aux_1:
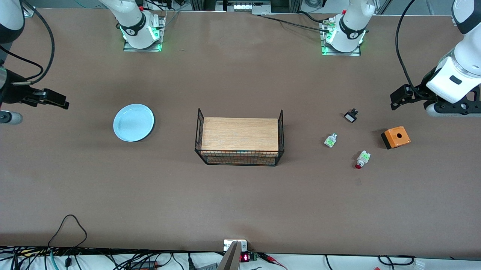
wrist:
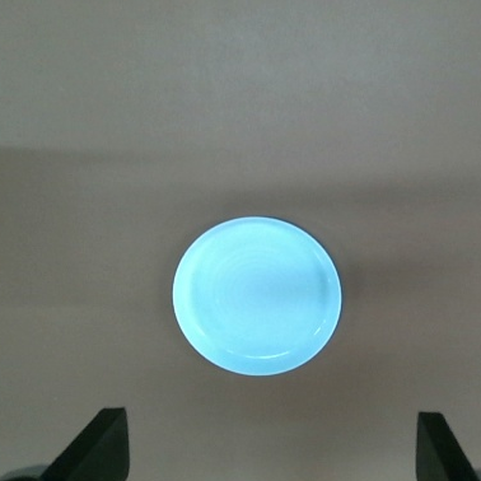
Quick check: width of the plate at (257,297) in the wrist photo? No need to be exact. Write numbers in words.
seven inches
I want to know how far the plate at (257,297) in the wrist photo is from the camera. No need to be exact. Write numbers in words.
twenty-two inches
